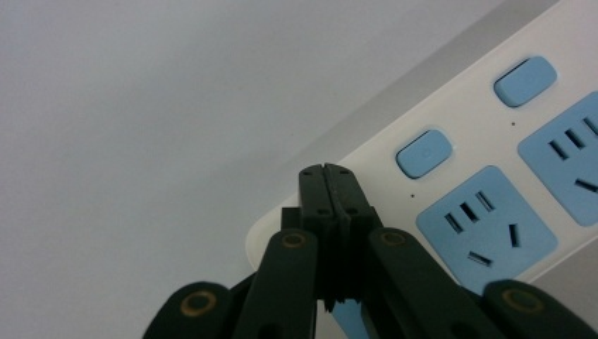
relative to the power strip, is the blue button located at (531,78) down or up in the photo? up
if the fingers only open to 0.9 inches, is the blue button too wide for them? no
